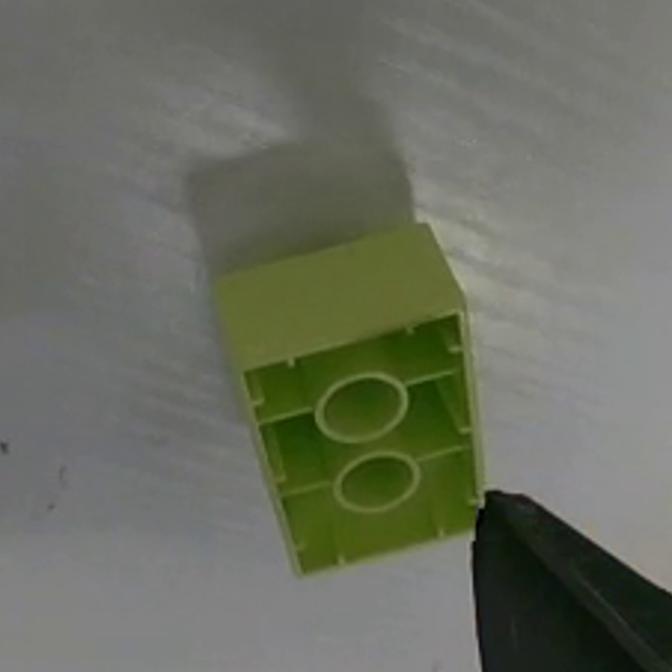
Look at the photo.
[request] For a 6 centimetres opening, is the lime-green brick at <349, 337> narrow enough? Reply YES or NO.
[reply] YES
